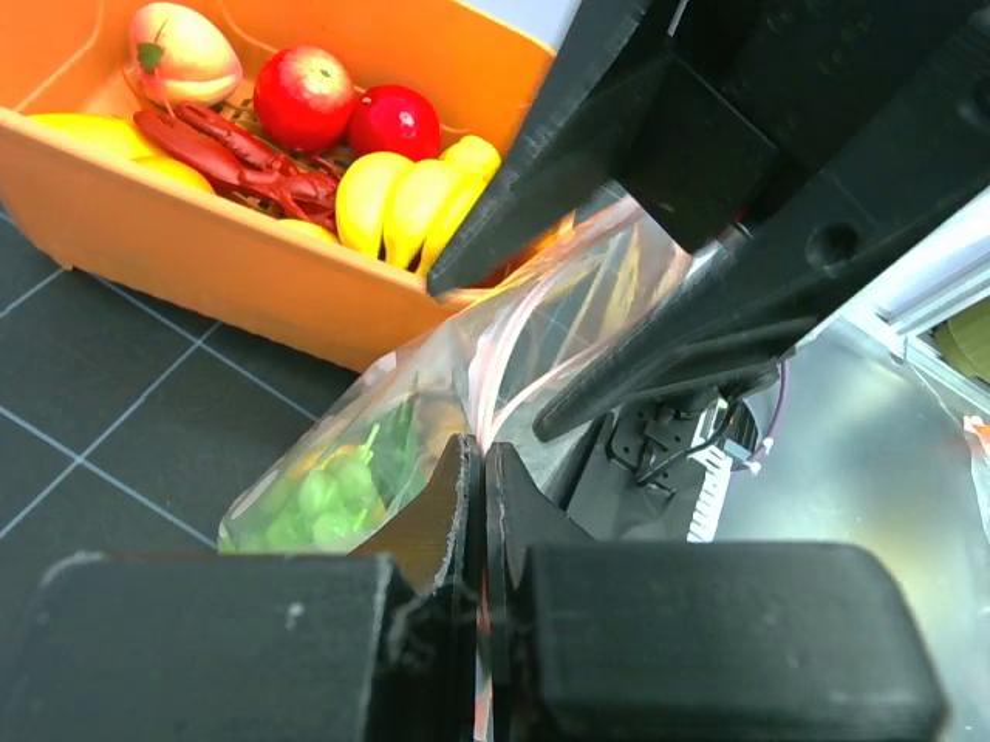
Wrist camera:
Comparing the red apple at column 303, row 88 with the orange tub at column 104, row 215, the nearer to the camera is the orange tub.
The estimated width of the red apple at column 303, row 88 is 7.5 cm.
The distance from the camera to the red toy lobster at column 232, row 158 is 43.4 cm.
